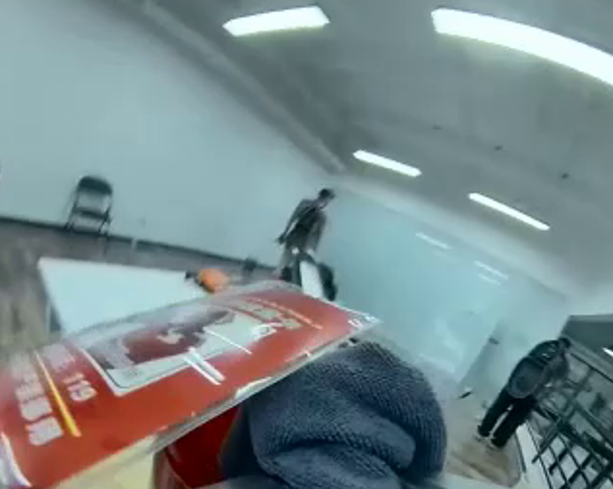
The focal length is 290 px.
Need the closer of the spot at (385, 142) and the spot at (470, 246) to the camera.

spot at (470, 246)

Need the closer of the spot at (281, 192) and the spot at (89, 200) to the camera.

spot at (89, 200)

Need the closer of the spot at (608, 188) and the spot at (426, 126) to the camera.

spot at (608, 188)

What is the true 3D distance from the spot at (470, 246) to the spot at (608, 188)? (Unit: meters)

2.55

